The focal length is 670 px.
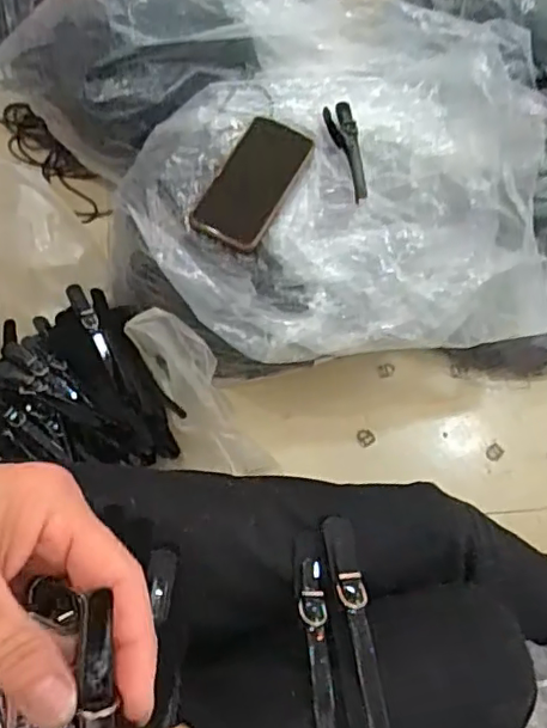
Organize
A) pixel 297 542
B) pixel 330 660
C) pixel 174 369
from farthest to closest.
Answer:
pixel 174 369 > pixel 297 542 > pixel 330 660

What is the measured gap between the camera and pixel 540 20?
3.453 ft

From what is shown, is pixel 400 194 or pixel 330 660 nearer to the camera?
pixel 330 660

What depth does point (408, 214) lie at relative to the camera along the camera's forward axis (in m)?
0.774

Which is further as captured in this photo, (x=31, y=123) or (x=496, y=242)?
(x=31, y=123)

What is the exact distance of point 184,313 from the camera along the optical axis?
0.761 meters

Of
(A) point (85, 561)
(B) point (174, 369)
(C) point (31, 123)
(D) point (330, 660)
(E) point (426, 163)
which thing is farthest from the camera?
(C) point (31, 123)

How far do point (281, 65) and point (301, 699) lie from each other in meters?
0.772

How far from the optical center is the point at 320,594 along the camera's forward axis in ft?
1.247

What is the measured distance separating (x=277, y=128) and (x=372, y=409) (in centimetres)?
35.1

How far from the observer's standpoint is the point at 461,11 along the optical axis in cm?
104.4

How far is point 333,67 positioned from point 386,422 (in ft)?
1.482

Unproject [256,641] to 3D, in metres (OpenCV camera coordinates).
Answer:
(-0.010, 0.161, 0.370)

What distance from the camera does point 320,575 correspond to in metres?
0.385

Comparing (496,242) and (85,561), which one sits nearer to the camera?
(85,561)

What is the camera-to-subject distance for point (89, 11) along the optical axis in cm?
84.8

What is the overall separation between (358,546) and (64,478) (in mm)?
227

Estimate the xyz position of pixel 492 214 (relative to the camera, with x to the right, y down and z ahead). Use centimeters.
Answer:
(22.7, -15.0, 73.5)

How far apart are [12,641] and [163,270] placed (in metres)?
0.569

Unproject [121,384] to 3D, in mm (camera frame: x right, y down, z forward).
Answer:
(-171, 27, 745)

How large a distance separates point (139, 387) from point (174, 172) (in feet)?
0.787

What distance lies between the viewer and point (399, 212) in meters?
0.775

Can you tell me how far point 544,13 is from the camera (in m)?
1.062
